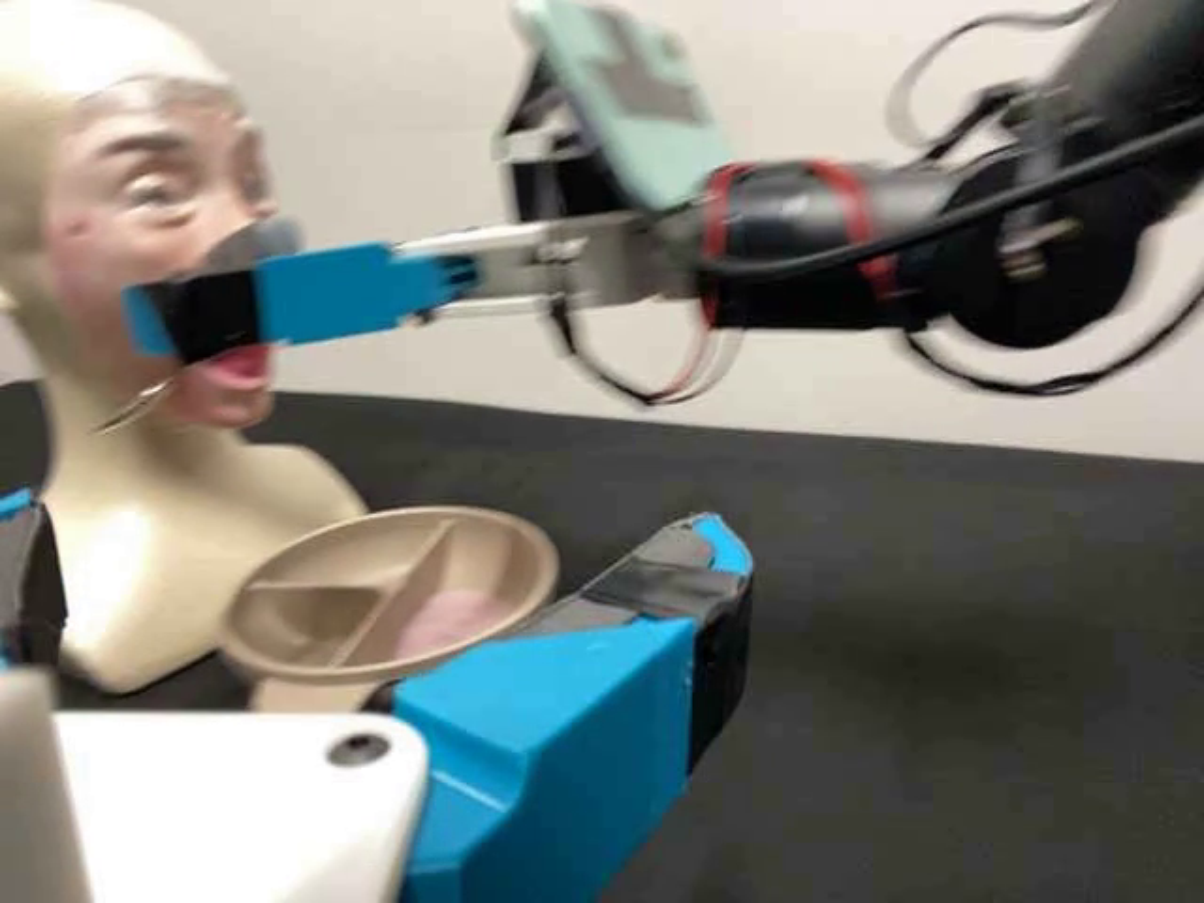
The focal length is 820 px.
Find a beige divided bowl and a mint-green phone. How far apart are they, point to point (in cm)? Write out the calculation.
Beige divided bowl: pixel (518, 546), depth ≈ 47.6 cm
Mint-green phone: pixel (640, 104), depth ≈ 28.0 cm
Difference in the image plane ≈ 18.4 cm
Depth difference = 47.6 - 28.0 = 19.6 cm
Straight-line distance = sqrt(difference in the image plane^2 + depth difference^2) = sqrt(18.4^2 + 19.6^2) = 26.9 cm
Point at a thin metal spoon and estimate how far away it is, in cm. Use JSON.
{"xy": [136, 403], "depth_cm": 43.2}
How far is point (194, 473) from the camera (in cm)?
48.6
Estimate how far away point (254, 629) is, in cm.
43.1
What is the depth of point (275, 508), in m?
0.52
